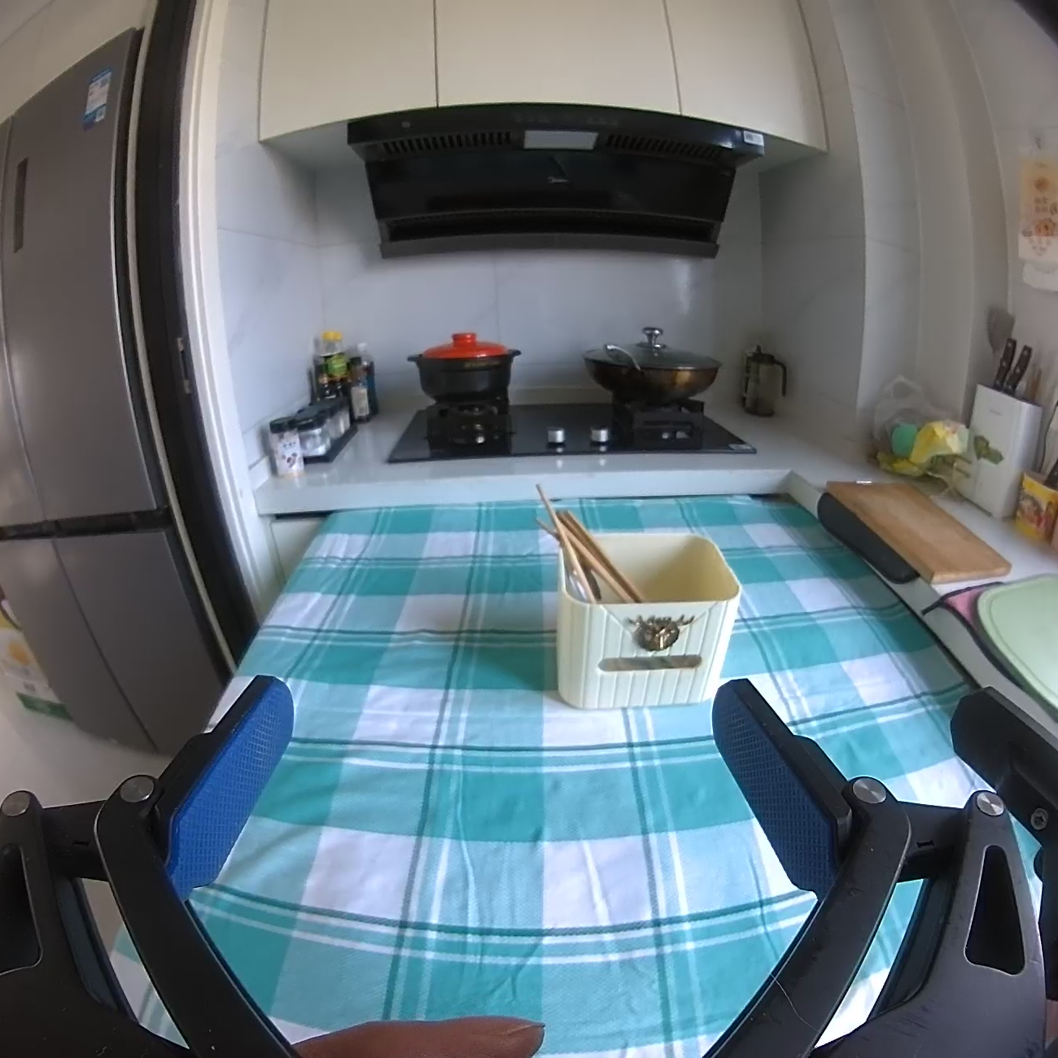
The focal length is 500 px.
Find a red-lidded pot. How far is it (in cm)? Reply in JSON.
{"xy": [465, 369], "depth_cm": 101.1}
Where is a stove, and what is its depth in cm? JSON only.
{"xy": [492, 427], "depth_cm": 107.1}
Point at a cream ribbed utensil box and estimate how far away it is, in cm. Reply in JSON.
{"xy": [659, 652], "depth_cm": 42.0}
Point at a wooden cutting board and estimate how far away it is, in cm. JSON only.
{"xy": [876, 509], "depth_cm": 63.8}
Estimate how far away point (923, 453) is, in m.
0.721
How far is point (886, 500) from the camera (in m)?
0.669
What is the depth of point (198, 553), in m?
0.848
